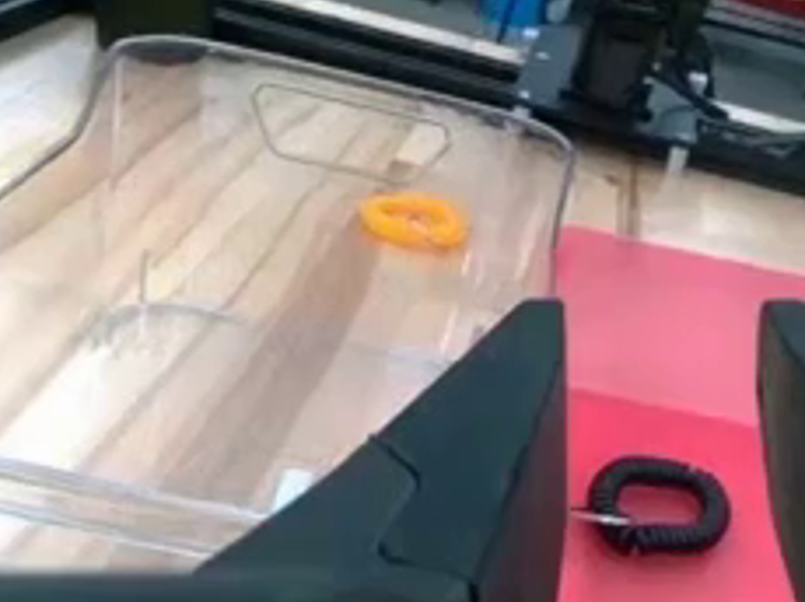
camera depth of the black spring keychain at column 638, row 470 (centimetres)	41.9
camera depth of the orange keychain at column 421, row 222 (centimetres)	57.6
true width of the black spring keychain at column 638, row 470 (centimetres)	5.0
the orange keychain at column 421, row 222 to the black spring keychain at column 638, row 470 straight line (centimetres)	20.4
